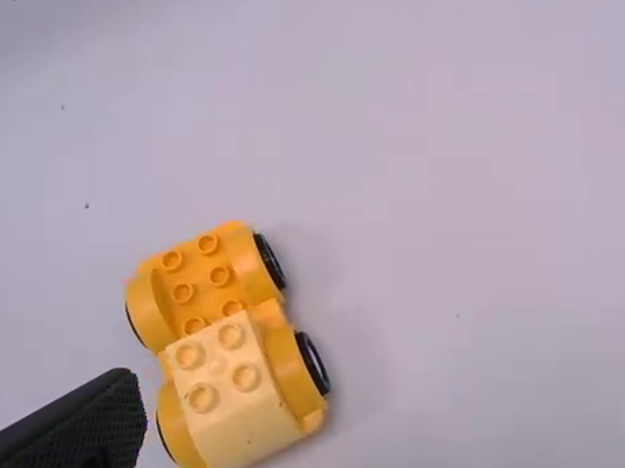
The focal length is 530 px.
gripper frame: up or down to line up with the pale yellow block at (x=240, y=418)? Down.
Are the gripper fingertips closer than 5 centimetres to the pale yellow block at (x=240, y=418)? Nope.
